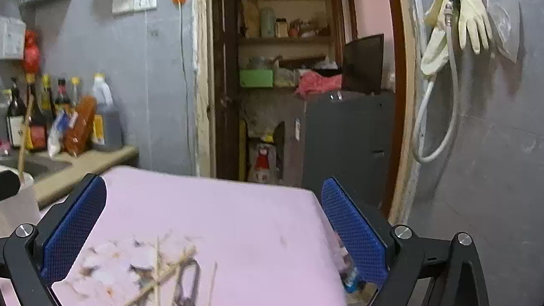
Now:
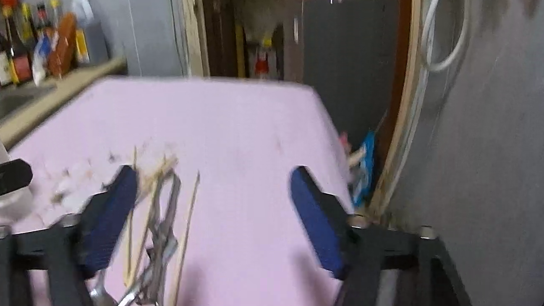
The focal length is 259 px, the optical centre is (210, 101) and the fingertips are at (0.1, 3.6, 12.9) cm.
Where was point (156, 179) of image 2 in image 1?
[179, 265]
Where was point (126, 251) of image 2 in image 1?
out of view
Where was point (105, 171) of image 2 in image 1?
[131, 253]
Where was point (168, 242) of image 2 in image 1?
out of view
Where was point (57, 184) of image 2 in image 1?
[84, 259]
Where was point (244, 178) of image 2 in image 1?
[256, 270]
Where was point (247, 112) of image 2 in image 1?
[255, 213]
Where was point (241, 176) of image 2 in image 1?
[253, 268]
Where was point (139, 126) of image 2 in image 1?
[159, 218]
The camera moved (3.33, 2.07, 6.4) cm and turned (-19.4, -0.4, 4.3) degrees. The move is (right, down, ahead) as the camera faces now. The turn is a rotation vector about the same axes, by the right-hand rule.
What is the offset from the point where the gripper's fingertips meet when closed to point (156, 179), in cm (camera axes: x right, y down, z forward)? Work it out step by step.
Same point in image 1: (179, 265)
Lens distortion: large, but it has little effect on this depth
Corrected for the turn = (179, 265) rotated by (19.4, 0.4, -4.3) degrees = (193, 162)
Shift in x = 193 - 156 = 37 px
Pixels from centre = 193 - 210 = -17 px
Depth = (focal length * move right - pixels from centre * move ahead) / shift = (259 * 3.33 - (-17) * 6.4) / 37 = (862.47 - (-108.8)) / 37 = 971.27 / 37 = 26.3 cm
Right of the camera: about -5.7 cm
Down from the camera: about 8.2 cm
Offset = (right, down, depth) - fingertips = (-5.7, 8.2, 26.3) - (0.1, 3.6, 12.9) = (-5.8, 4.6, 13.4) cm
Between the fingers? no
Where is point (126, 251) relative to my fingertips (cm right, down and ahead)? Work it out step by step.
Same point in image 1: out of view, so can't triangulate
Depth by eye: about 18.6 cm
Right of the camera: about -7.2 cm
Down from the camera: about 12.8 cm
Offset = (right, down, depth) - fingertips = (-7.2, 12.8, 18.6) - (0.1, 3.6, 12.9) = (-7.3, 9.2, 5.7) cm
Between the fingers? no
